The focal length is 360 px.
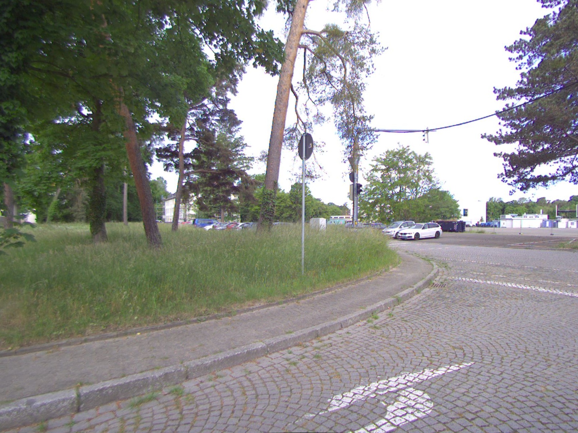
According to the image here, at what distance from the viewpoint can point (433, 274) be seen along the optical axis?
10490 mm

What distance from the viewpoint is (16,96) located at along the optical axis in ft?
19.7

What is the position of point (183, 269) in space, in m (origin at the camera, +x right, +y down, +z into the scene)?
(-1.79, 0.87, 6.18)

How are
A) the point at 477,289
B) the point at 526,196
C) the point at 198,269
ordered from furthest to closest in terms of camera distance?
the point at 526,196
the point at 477,289
the point at 198,269

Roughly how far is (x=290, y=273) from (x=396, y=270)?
3.90 metres

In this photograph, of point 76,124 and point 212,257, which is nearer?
point 212,257

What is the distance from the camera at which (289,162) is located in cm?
1665

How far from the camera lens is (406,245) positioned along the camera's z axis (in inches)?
840

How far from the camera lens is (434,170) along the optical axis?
1658 inches

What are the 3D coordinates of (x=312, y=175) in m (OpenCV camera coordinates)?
(1.16, -1.91, 17.35)

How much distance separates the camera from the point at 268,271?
7536 mm

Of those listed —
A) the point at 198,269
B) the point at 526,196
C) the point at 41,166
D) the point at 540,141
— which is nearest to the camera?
the point at 198,269

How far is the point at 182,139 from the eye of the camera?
1125 inches

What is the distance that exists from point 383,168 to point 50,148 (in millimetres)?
35765

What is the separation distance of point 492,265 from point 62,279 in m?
12.7

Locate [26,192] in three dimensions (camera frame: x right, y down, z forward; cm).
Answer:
(-979, -87, 1387)

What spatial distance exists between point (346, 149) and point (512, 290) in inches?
398

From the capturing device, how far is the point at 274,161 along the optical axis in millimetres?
14354

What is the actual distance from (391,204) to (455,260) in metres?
26.9

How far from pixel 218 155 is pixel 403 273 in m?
22.9

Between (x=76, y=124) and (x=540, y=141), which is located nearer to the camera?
(x=76, y=124)

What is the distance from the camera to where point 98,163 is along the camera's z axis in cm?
1667

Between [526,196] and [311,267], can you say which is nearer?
[311,267]
